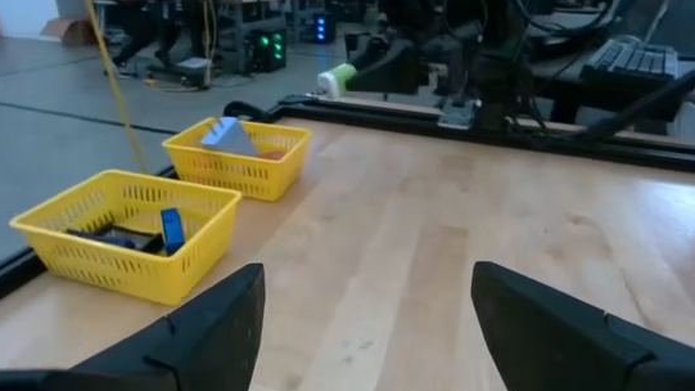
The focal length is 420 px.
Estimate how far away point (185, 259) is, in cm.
31.8
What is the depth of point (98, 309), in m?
0.320
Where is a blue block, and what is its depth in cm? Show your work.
Pixel: (226, 139)
Edge pixels: (228, 152), (234, 118)
Apparent size = √((234 − 228)² + (152 − 118)²) = 35 px
True size ≈ 3.9 cm
Distance from the camera = focal length × true size / apparent size = 420 × 3.9 / 35 = 46.8 cm
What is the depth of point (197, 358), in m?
0.065
